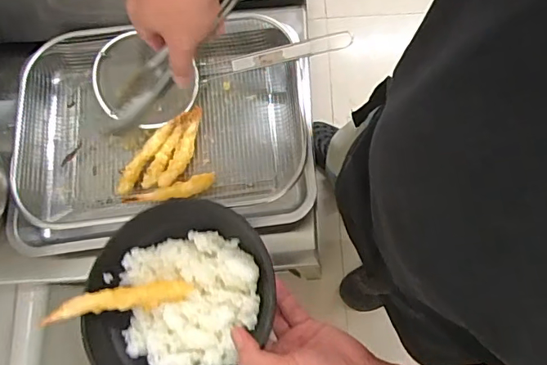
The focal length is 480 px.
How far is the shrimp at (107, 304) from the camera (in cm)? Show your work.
Opposite edges: (51, 312), (194, 289)
True size ≈ 13.3 cm
Size in pixels = √((194 - 51)² + (312 - 289)²) = 145 px
Distance from the camera = focal length × true size / size in pixels = 480 × 13.3 / 145 = 44.0 cm
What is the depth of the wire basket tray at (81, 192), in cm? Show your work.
Opposite edges: (14, 134), (310, 134)
True size ≈ 39.5 cm
Size in pixels = 310 - 14 = 296 px
Distance from the camera = focal length × true size / size in pixels = 480 × 39.5 / 296 = 64.1 cm
